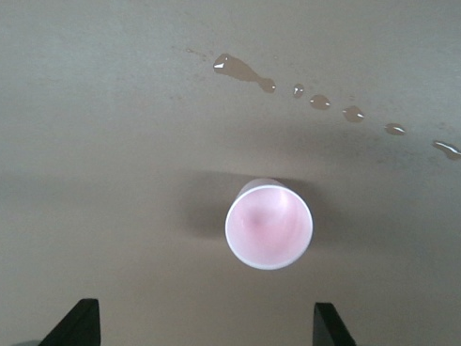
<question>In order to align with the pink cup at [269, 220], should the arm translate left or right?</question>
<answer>right</answer>
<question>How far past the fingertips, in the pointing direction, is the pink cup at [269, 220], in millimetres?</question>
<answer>about 241 mm</answer>
